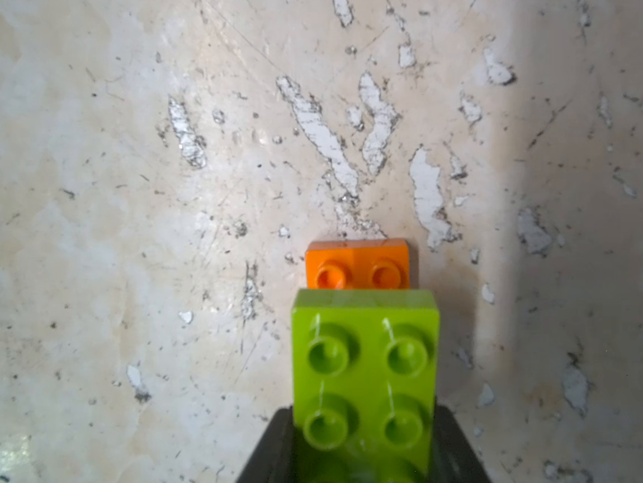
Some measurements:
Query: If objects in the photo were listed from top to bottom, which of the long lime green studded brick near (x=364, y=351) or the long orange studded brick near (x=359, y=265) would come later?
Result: The long lime green studded brick
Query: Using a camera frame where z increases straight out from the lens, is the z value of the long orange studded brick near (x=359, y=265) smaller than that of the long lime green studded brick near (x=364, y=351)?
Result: No
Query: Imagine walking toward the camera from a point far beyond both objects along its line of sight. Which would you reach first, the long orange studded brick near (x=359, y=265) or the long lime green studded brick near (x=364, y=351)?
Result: The long orange studded brick
